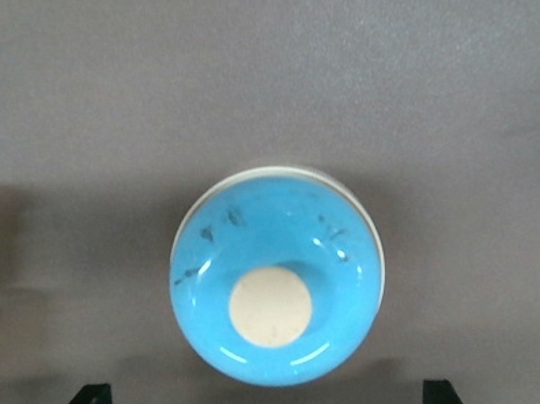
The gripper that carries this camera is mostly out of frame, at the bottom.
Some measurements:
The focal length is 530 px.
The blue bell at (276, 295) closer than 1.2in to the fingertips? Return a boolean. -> False
